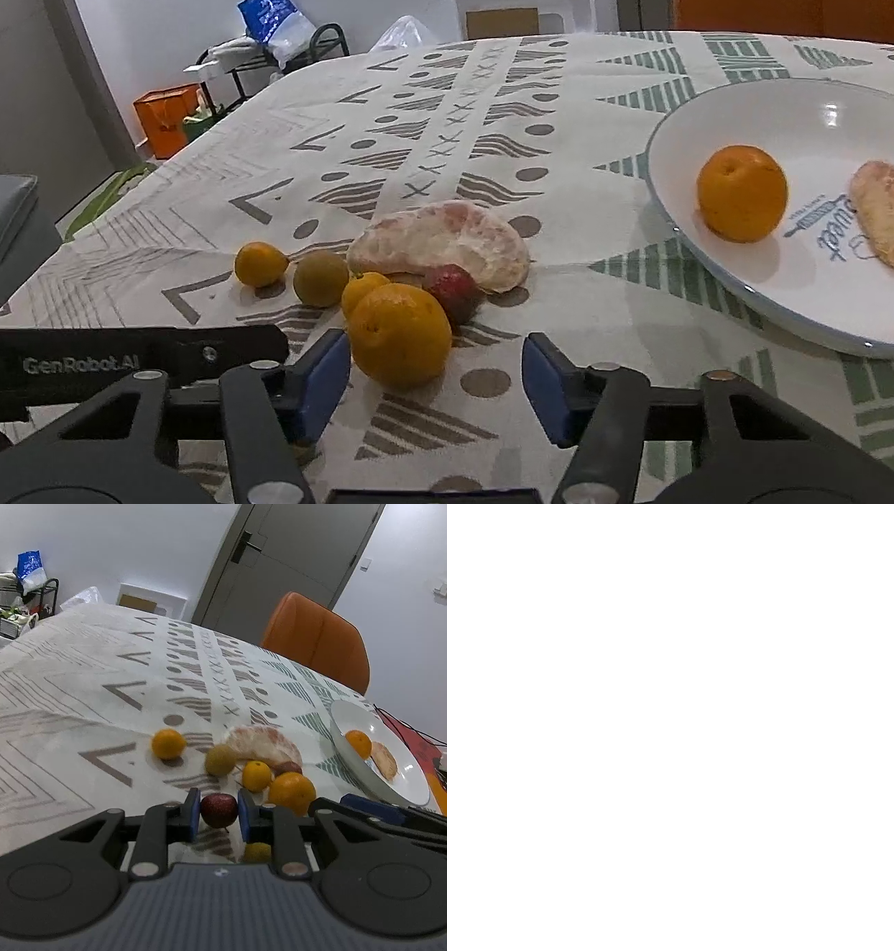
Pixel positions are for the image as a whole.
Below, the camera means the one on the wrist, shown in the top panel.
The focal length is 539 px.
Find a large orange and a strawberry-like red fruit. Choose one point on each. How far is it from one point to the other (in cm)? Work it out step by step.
Large orange: pixel (399, 336), depth ~ 18.8 cm
Strawberry-like red fruit: pixel (454, 289), depth ~ 21.3 cm
Gap across the image ~ 2.4 cm
Depth gap = 21.3 - 18.8 = 2.5 cm
Total distance = sqrt(gap across the image**2 + depth gap**2) = sqrt(2.4**2 + 2.5**2) = 3.5 cm
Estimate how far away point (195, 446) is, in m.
0.181
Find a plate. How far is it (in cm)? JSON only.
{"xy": [802, 284], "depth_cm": 18.4}
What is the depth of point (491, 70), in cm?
45.4
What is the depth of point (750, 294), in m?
0.152
